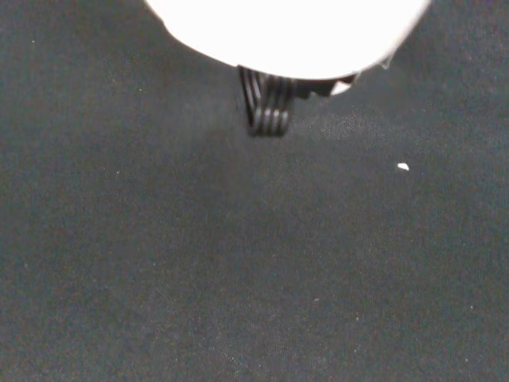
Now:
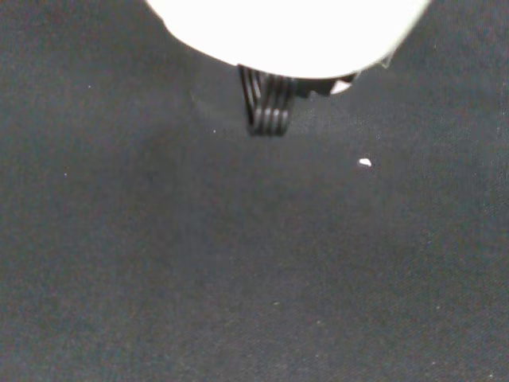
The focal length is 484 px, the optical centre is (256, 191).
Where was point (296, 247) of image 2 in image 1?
[336, 247]
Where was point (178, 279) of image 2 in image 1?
[223, 274]
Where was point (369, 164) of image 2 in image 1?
[407, 168]
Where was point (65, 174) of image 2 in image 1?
[117, 172]
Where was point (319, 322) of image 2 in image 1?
[357, 319]
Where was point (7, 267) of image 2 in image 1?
[61, 258]
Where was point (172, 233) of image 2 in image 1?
[218, 230]
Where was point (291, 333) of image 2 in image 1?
[331, 328]
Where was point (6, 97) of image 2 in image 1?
[61, 98]
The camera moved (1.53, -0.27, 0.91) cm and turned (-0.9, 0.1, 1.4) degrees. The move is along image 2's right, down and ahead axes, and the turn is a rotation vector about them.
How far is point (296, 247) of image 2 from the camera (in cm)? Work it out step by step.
In image 1: (336, 247)
Lens distortion: small
Without the rotation = (336, 247) rotated by (0.9, -0.1, -1.4) degrees = (336, 237)
Parallax in x = 336 − 296 = 40 px
Pixels from centre = 336 − 256 = 80 px
Depth = (focal length × move right − pixels from centre × move ahead) ÷ parallax = (484 × 1.53 − 80 × 0.91) ÷ 40 = (740.52 − 72.8) ÷ 40 = 667.72 ÷ 40 = 16.7 cm
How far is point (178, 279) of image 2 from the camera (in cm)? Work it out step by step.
In image 1: (223, 274)
Lens distortion: small
Without the rotation = (223, 274) rotated by (0.9, -0.1, -1.4) degrees = (224, 267)
Parallax in x = 224 − 178 = 46 px
Pixels from centre = 224 − 256 = -32 px
Depth = (focal length × move right − pixels from centre × move ahead) ÷ parallax = (484 × 1.53 − (-32) × 0.91) ÷ 46 = (740.52 − (-29.12)) ÷ 46 = 769.64 ÷ 46 = 16.7 cm
